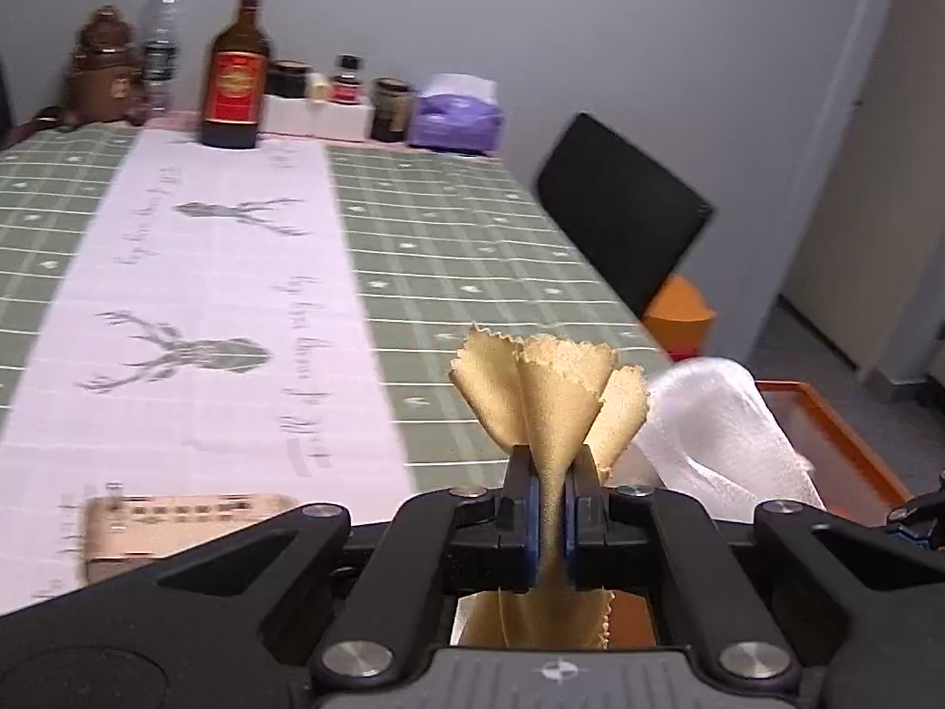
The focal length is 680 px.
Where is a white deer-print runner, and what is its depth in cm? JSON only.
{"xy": [193, 331], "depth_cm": 50.6}
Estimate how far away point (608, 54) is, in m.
1.230
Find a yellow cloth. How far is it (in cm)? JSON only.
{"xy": [556, 394], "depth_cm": 13.9}
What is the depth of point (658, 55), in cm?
127.3
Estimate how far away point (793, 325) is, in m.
2.867
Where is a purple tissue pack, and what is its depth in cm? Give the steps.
Position in the image: (456, 118)
Edges: (414, 106), (503, 121)
Size in the image = √((503 − 414)² + (121 − 106)²) = 90 px
Actual size ≈ 15.2 cm
Distance = focal length × actual size ÷ size in the image = 680 × 15.2 ÷ 90 = 114.8 cm
